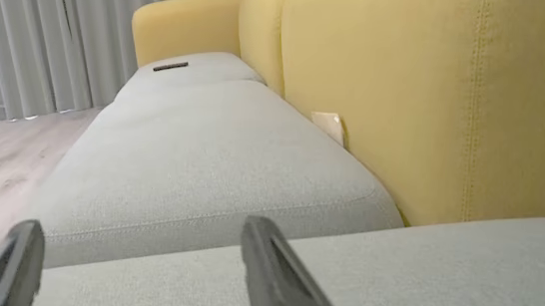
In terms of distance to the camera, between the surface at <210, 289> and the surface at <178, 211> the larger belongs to the surface at <178, 211>.
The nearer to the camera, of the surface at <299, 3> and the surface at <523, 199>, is the surface at <523, 199>.
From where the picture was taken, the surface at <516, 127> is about 609mm away.
